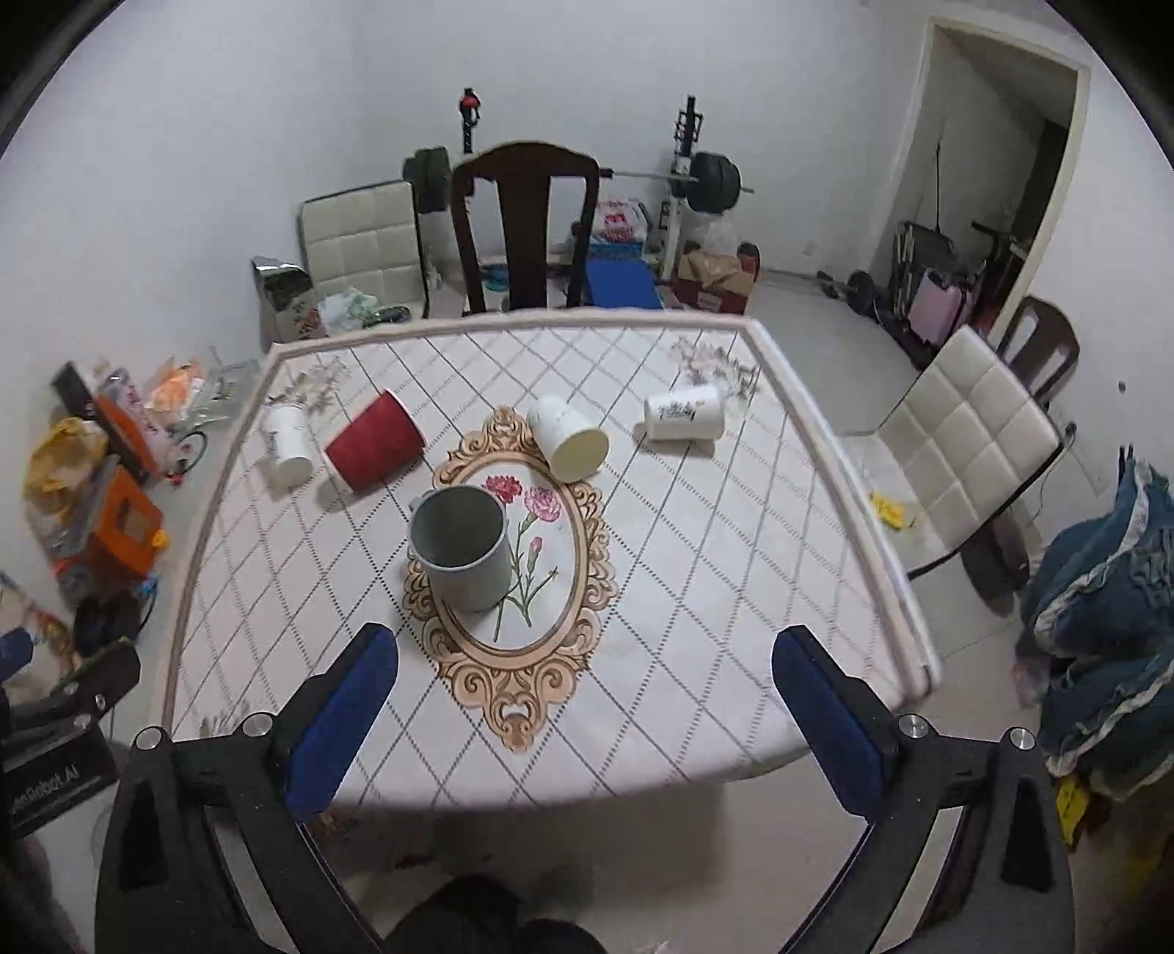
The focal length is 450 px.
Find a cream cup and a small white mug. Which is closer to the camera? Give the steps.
Cream cup: pixel (569, 437), depth ≈ 46.9 cm
Small white mug: pixel (684, 415), depth ≈ 52.5 cm
Compare the depths: 46.9 < 52.5
Answer: cream cup
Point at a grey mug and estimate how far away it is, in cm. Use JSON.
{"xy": [461, 547], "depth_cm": 41.2}
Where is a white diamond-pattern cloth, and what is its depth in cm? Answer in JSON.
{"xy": [705, 558], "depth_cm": 46.9}
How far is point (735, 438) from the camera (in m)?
0.58
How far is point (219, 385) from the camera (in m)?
0.59
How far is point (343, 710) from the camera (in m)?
0.08
